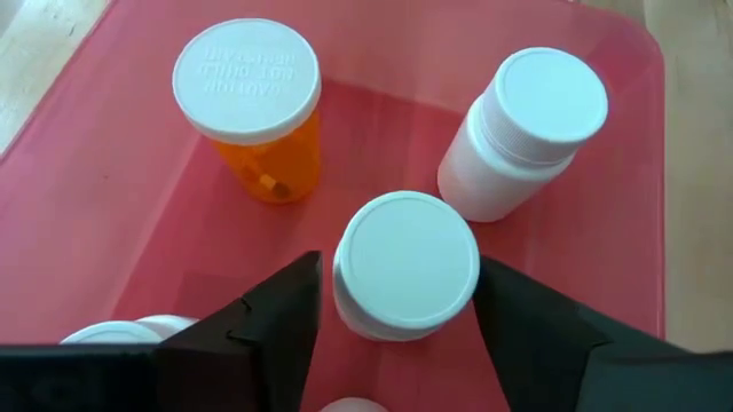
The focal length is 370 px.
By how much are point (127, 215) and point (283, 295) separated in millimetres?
129

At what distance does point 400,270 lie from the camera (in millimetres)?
92

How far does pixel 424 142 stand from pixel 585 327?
0.13 m

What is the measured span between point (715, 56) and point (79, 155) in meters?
0.35

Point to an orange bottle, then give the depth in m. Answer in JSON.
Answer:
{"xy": [258, 109], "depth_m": 0.109}

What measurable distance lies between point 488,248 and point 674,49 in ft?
0.56

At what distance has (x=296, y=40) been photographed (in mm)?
118

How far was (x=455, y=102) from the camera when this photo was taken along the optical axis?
18.9 centimetres

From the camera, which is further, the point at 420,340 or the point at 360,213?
the point at 420,340

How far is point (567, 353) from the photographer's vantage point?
66 mm

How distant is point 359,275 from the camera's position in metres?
0.09

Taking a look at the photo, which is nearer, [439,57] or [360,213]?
[360,213]

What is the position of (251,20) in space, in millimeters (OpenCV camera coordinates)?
(-39, -63, 121)

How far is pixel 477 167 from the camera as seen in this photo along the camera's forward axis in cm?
13.1

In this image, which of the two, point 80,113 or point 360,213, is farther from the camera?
point 80,113

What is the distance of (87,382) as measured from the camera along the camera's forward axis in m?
0.04

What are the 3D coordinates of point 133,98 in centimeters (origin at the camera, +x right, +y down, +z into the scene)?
(-12.1, -5.7, 18.8)

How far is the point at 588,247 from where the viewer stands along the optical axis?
0.17 m

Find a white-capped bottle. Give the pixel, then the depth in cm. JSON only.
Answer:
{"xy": [408, 266], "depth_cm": 9.2}
